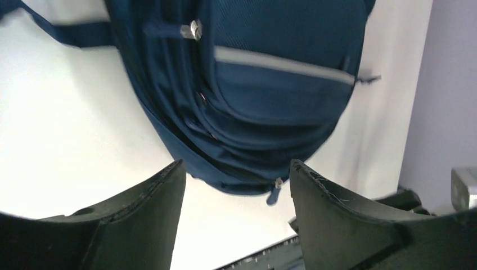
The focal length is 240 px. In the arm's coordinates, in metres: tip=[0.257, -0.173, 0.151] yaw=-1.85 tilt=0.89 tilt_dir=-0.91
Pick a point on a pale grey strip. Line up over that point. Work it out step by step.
Pale grey strip: at (229, 55)
Where the gripper would land: (180, 140)
Error right in the picture ≈ 0.030 m
Error up in the picture ≈ 0.071 m
Picture right, in the arm's axes = (cos(yaw), sin(yaw)) = (cos(-1.85), sin(-1.85)) = (-0.276, -0.961)
Picture up, in the arm's axes = (-sin(yaw), cos(yaw)) = (0.961, -0.276)
Move = error right × picture right + error up × picture up = 0.030 × (-0.276, -0.961) + 0.071 × (0.961, -0.276) = (0.060, -0.048) m
New position = tip + move = (0.257, -0.173) + (0.060, -0.048) = (0.317, -0.221) m
Distance to move = √(0.060² + (-0.048)²) = 0.077 m
Lined up already (within 0.02 m)? 0.077 ≥ 0.02, so no
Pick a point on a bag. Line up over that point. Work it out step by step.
Bag: at (242, 74)
Where the gripper would land: (180, 140)
Error right in the picture ≈ 0.043 m
Error up in the picture ≈ 0.057 m
Picture right, in the arm's axes = (cos(yaw), sin(yaw)) = (cos(-1.85), sin(-1.85)) = (-0.276, -0.961)
Picture up, in the arm's axes = (-sin(yaw), cos(yaw)) = (0.961, -0.276)
Move = error right × picture right + error up × picture up = 0.043 × (-0.276, -0.961) + 0.057 × (0.961, -0.276) = (0.043, -0.057) m
New position = tip + move = (0.257, -0.173) + (0.043, -0.057) = (0.300, -0.230) m
Distance to move = √(0.043² + (-0.057)²) = 0.071 m
Lined up already (within 0.02 m)? 0.071 ≥ 0.02, so no
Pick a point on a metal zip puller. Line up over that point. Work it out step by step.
Metal zip puller: at (272, 199)
Where the gripper would land: (180, 140)
Error right in the picture ≈ 0.112 m
Error up in the picture ≈ -0.089 m
Picture right, in the arm's axes = (cos(yaw), sin(yaw)) = (cos(-1.85), sin(-1.85)) = (-0.276, -0.961)
Picture up, in the arm's axes = (-sin(yaw), cos(yaw)) = (0.961, -0.276)
Move = error right × picture right + error up × picture up = 0.112 × (-0.276, -0.961) + (-0.089) × (0.961, -0.276) = (-0.116, -0.083) m
New position = tip + move = (0.257, -0.173) + (-0.116, -0.083) = (0.141, -0.256) m
Distance to move = √((-0.116)² + (-0.083)²) = 0.143 m
Lined up already (within 0.02 m)? 0.143 ≥ 0.02, so no
